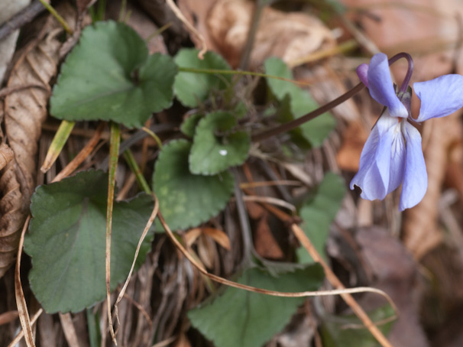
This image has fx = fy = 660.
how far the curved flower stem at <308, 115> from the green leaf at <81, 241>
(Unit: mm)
About 35 millimeters
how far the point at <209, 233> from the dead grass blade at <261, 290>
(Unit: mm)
About 17 millimeters
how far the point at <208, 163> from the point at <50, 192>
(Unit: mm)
About 23 millimeters
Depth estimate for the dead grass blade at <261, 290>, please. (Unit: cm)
About 9.2 centimeters
